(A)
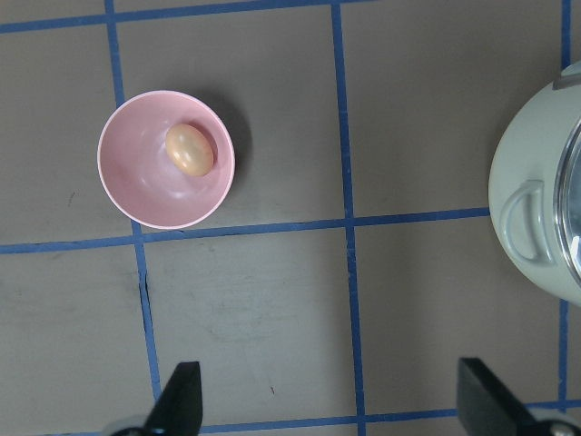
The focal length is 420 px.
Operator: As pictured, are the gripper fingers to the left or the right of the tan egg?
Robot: Right.
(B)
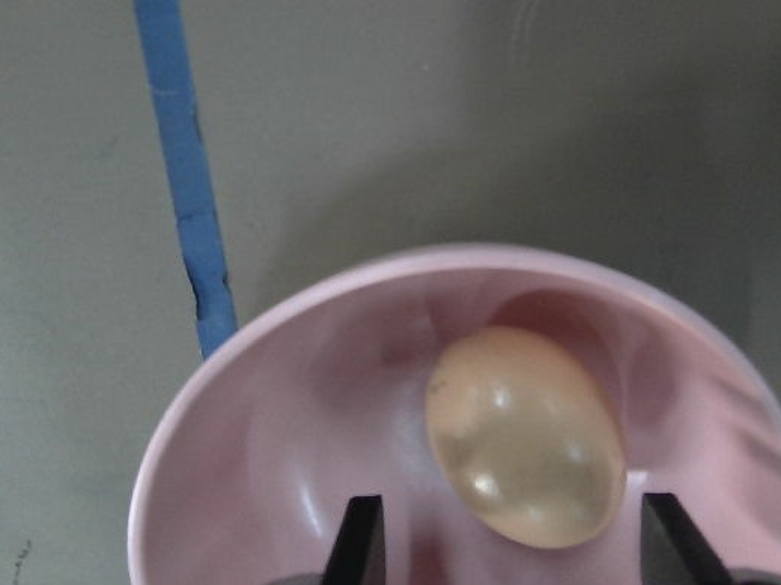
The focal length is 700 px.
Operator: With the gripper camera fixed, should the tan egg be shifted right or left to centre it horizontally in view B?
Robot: Left.
